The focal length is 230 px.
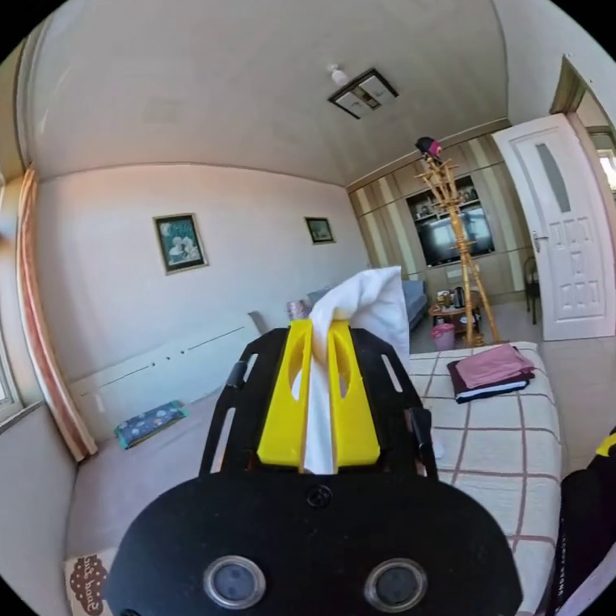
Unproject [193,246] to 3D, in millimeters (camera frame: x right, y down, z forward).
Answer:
(-1224, -676, 2233)

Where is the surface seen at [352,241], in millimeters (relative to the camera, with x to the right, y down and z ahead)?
(790, -1207, 3988)

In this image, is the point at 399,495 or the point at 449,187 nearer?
the point at 399,495

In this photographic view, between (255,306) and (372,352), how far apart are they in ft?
8.46

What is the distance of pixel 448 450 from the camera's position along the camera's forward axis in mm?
546

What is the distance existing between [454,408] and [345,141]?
3393mm

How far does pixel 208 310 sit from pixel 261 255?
968mm

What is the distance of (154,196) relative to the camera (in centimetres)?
198.3

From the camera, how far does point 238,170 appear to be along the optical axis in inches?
106.54

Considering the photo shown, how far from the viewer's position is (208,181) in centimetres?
241.8

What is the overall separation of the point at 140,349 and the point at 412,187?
4548 millimetres

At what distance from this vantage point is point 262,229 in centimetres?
281.9

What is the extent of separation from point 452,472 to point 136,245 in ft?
9.01

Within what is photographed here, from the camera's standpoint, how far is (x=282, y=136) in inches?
91.85

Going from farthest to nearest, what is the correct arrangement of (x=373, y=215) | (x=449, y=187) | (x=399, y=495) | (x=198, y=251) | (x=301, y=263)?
(x=373, y=215) > (x=301, y=263) > (x=198, y=251) > (x=449, y=187) > (x=399, y=495)

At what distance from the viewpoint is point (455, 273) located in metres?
3.36

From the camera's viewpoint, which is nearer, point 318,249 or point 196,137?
point 196,137

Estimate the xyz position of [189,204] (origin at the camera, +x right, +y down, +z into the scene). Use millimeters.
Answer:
(-1330, -1189, 2241)

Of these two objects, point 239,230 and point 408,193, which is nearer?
point 239,230

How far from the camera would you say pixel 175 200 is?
6.990ft

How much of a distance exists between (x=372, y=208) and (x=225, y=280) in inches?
121.51

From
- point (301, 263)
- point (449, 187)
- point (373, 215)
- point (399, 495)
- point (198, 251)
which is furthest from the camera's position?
point (373, 215)

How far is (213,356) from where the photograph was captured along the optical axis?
2164 mm
